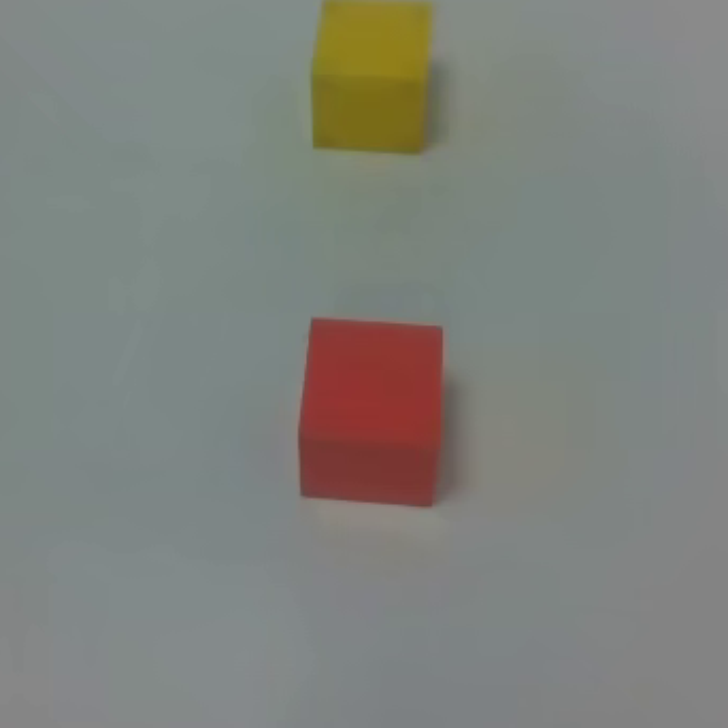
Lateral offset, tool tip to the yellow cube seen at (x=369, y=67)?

The arm's lateral step to align the jaws with the yellow cube seen at (x=369, y=67) is 50mm right.

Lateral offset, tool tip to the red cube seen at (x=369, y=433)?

The arm's lateral step to align the jaws with the red cube seen at (x=369, y=433) is 38mm right.

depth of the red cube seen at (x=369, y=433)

The red cube seen at (x=369, y=433) has a depth from the camera of 369mm.

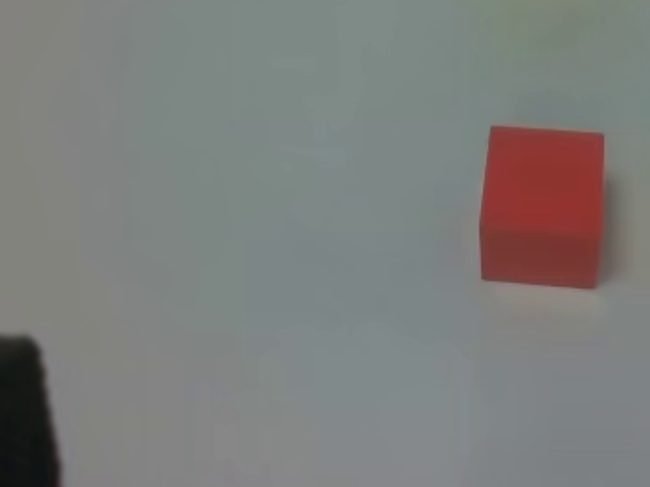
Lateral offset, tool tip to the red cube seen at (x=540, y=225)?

The arm's lateral step to align the jaws with the red cube seen at (x=540, y=225) is 38mm right.

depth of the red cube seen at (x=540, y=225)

The red cube seen at (x=540, y=225) has a depth from the camera of 369mm.

